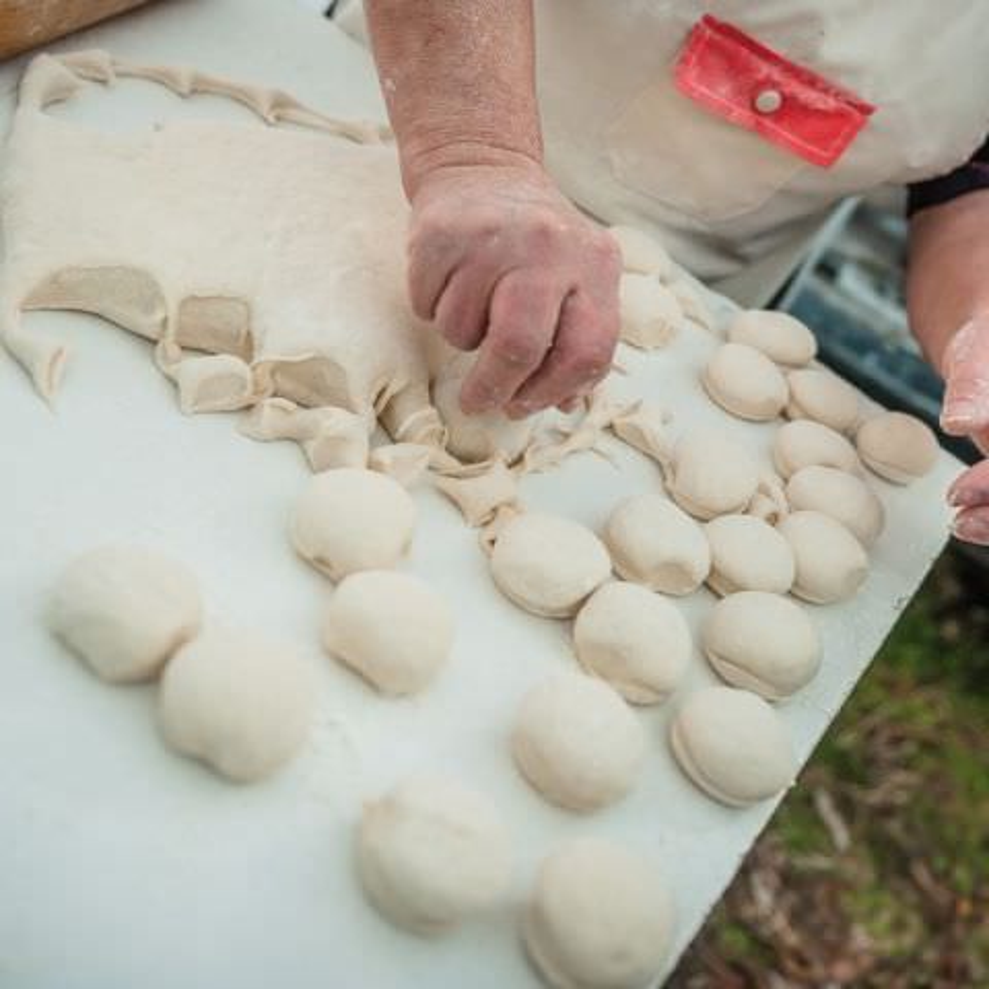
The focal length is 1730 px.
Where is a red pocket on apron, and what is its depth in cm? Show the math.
Location: (769, 93)
Endpoints: (685, 48), (854, 139)
Apparent size = √((854 - 685)² + (139 - 48)²) = 192 px
Physical size ≈ 10.8 cm
Distance from the camera = focal length × physical size / apparent size = 1730 × 10.8 / 192 = 97.3 cm
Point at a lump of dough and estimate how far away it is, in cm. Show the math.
Location: (431, 854)
Endpoints: (359, 833), (509, 876)
Apparent size = √((509 - 359)² + (876 - 833)²) = 156 px
Physical size ≈ 6.5 cm
Distance from the camera = focal length × physical size / apparent size = 1730 × 6.5 / 156 = 72.1 cm
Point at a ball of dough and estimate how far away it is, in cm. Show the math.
Location: (124, 610)
Endpoints: (48, 612), (200, 608)
Apparent size = √((200 - 48)² + (612 - 608)²) = 152 px
Physical size ≈ 6.5 cm
Distance from the camera = focal length × physical size / apparent size = 1730 × 6.5 / 152 = 74.0 cm
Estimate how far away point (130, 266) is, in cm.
84.5
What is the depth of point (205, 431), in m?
0.843
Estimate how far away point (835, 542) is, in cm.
91.0
